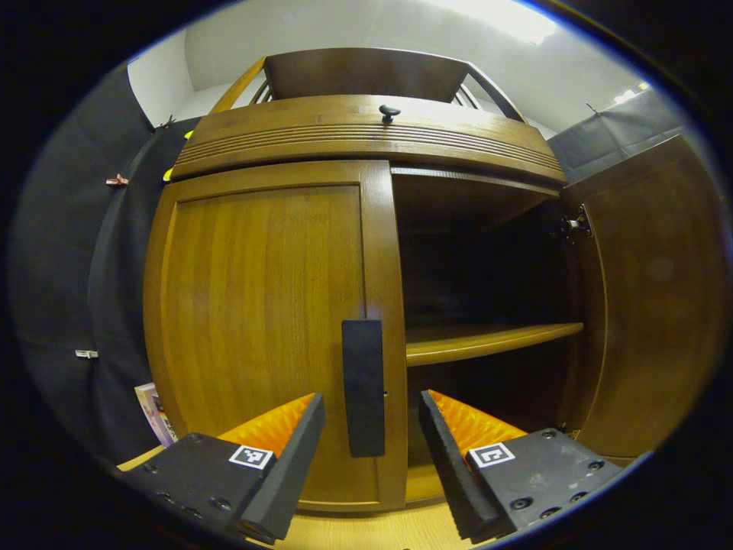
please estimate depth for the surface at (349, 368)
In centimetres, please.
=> 15.5 cm
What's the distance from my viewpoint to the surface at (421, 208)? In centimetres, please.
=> 36.6 cm
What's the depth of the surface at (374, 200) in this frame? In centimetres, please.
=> 21.4 cm
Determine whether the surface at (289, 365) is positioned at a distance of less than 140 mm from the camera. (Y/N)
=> N
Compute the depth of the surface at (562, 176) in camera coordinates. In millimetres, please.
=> 246 mm
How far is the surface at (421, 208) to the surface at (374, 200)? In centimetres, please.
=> 17.7 cm
